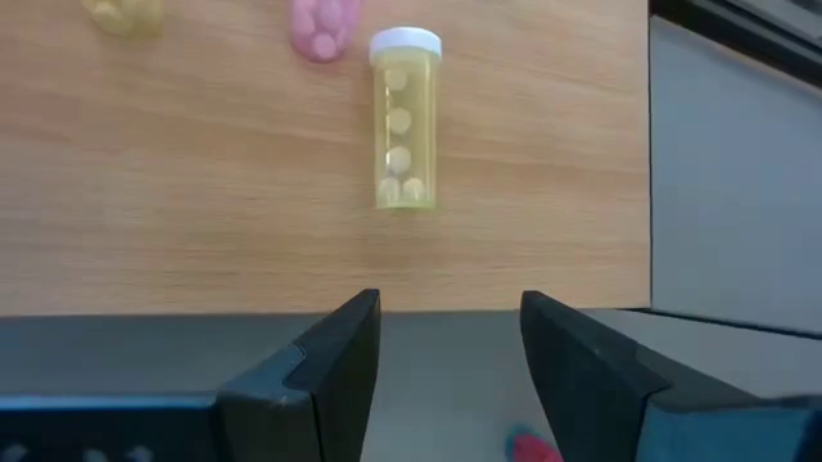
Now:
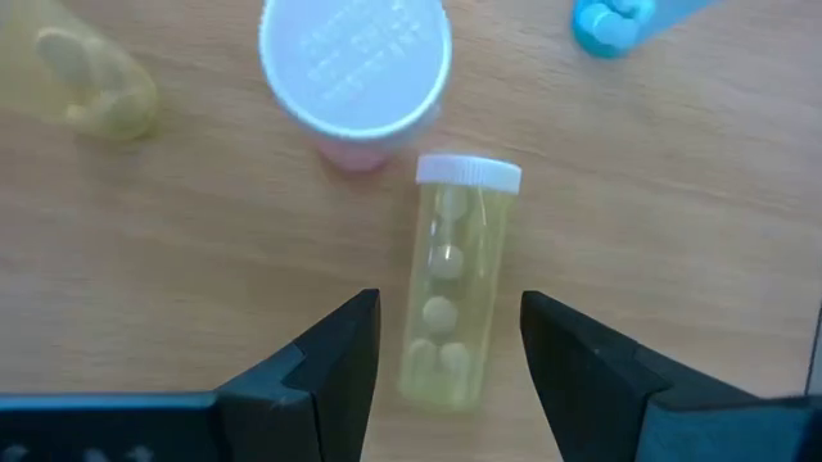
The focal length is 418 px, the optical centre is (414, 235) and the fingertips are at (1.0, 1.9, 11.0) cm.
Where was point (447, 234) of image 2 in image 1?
[397, 100]
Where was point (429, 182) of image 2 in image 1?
[379, 57]
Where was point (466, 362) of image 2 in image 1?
[422, 189]
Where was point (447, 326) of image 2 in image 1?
[405, 166]
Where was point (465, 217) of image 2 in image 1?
[408, 87]
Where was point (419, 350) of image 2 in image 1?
[387, 185]
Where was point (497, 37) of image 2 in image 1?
out of view
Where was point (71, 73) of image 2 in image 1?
out of view
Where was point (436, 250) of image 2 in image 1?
[391, 112]
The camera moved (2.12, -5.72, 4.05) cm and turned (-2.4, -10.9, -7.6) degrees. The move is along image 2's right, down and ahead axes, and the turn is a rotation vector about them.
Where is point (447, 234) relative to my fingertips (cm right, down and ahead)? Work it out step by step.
Same point in image 1: (397, 100)
Lens distortion: small
Corrected for the turn = (397, 100) rotated by (2.4, 10.9, 7.6) degrees = (497, 83)
Disparity in y = 83 − 234 = -151 px
Pixels from centre = 83 − 235 = -152 px
Depth = (focal length × move down − pixels from centre × move ahead) / disparity = (418 × (-5.72) − (-152) × 4.05) / (-151) = (-2390.96 − (-615.6)) / (-151) = -1775.36 / (-151) = 11.8 cm
Right of the camera = (x − centre x) × depth / focal length = (447 − 414) × 11.8 / 418 = 0.9 cm
Down from the camera = (y − centre y) × depth / focal length = (234 − 235) × 11.8 / 418 = 0.0 cm
Offset = (right, down, depth) − fingertips = (0.9, 0.0, 11.8) − (1.0, 1.9, 11.0) = (-0.1, -1.9, 0.8) cm
If I closed now, would that point be between the fingertips? maybe
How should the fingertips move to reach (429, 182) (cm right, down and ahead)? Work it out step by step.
Same point in image 1: (379, 57)
Lens distortion: small
Corrected for the turn = (379, 57) rotated by (2.4, 10.9, 7.6) degrees = (484, 37)
Disparity in y = 37 − 182 = -145 px
Pixels from centre = 37 − 235 = -198 px
Depth = (focal length × move down − pixels from centre × move ahead) / disparity = (418 × (-5.72) − (-198) × 4.05) / (-145) = (-2390.96 − (-801.9)) / (-145) = -1589.06 / (-145) = 11.0 cm
Right of the camera = (x − centre x) × depth / focal length = (429 − 414) × 11.0 / 418 = 0.4 cm
Down from the camera = (y − centre y) × depth / focal length = (182 − 235) × 11.0 / 418 = -1.4 cm
Offset = (right, down, depth) − fingertips = (0.4, -1.4, 11.0) − (1.0, 1.9, 11.0) = (-0.6, -3.3, 0.0) cm
If I closed now, would that point be between the fingertips? no
